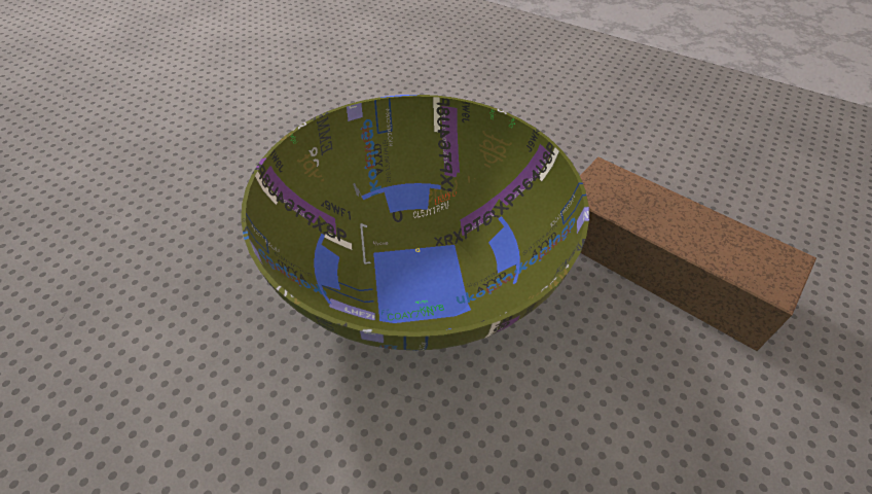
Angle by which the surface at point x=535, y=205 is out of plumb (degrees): 33
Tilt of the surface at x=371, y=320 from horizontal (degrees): 44
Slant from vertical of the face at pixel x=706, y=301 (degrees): 0
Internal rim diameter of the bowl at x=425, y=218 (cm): 15.6
